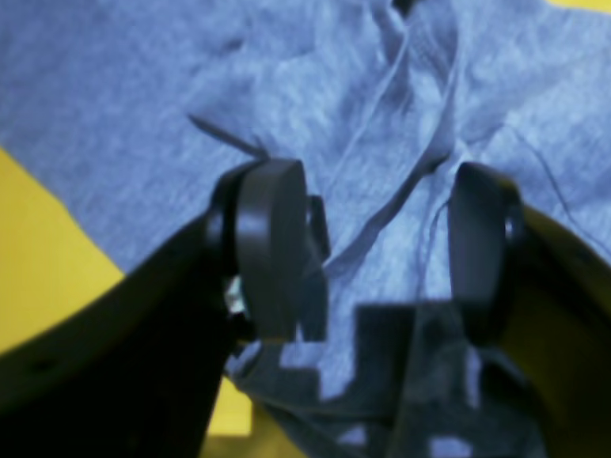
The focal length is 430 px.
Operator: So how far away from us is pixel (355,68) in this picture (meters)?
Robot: 0.132
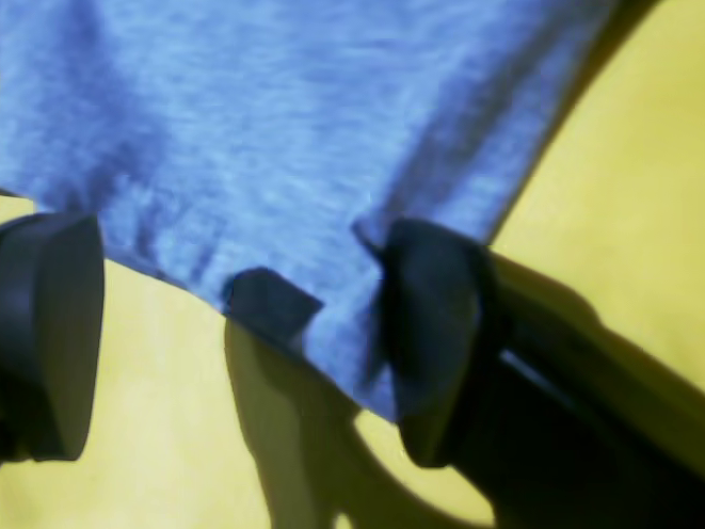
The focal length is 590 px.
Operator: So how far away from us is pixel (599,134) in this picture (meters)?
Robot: 0.119
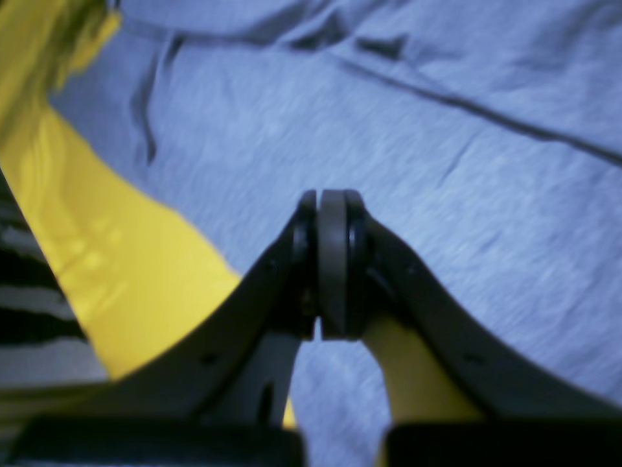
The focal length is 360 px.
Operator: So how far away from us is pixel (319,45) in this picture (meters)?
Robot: 0.338
